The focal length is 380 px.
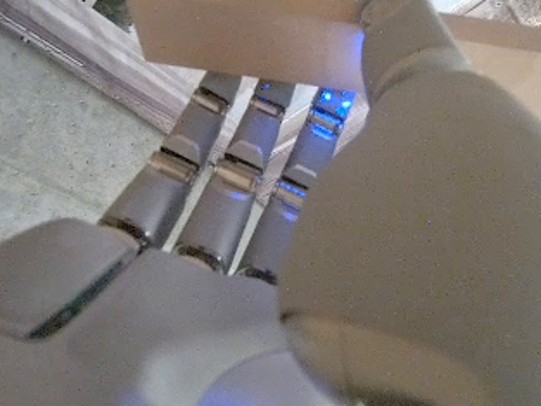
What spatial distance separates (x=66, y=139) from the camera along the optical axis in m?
0.672

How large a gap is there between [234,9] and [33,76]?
68.3 cm

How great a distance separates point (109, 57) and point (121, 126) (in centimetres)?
15.3

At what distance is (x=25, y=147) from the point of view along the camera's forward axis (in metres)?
0.612

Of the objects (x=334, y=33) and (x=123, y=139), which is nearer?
(x=334, y=33)

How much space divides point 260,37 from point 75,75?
0.661m

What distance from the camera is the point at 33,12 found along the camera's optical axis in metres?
0.579

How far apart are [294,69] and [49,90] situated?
684 millimetres

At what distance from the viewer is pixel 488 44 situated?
118mm

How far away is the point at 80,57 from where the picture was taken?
64.7cm

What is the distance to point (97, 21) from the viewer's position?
1.950 ft

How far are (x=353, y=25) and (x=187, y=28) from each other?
0.056 metres

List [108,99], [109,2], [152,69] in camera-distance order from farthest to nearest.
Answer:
[108,99] → [152,69] → [109,2]

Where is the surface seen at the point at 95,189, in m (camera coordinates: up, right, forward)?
(0.024, -0.300, 0.680)

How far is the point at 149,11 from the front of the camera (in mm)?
128

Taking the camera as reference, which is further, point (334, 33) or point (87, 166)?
point (87, 166)

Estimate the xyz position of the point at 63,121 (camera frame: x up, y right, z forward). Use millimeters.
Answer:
(131, -356, 678)

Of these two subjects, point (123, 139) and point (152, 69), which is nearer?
point (152, 69)

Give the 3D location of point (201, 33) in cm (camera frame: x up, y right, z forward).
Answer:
(5.4, -2.4, 13.1)

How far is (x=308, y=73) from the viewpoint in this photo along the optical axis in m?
0.136

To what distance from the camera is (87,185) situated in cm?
67.0

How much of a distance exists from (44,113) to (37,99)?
23mm

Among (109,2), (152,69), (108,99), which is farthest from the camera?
(108,99)
